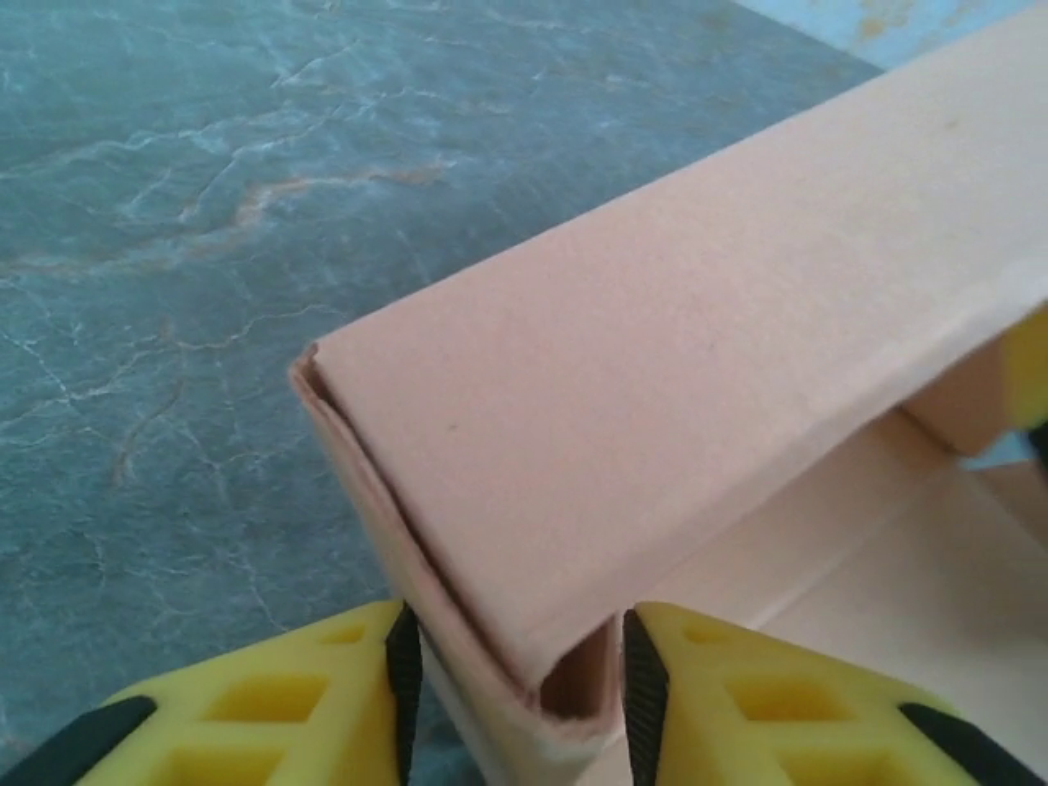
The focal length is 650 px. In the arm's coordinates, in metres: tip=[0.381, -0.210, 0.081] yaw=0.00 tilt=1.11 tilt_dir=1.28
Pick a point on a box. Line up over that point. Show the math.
Box: at (704, 377)
Going straight down, the gripper lands at: (524, 632)
Gap right in the picture: about 0.008 m
Gap up in the picture: about 0.025 m
Picture right, in the arm's axes = (cos(yaw), sin(yaw)) = (cos(0.00), sin(0.00)) = (1.000, 0.000)
Picture up, in the arm's axes = (-sin(yaw), cos(yaw)) = (0.000, 1.000)
Move = gap right * picture right + gap up * picture up = 0.008 * (1.000, 0.000) + 0.025 * (0.000, 1.000) = (0.008, 0.025) m
New position = tip + move = (0.381, -0.210) + (0.008, 0.025) = (0.389, -0.185) m
Length of the move = sqrt(0.008^2 + 0.025^2) = 0.026 m
Lined up before the move (within 0.02 m)? 0.026 >= 0.02, so no
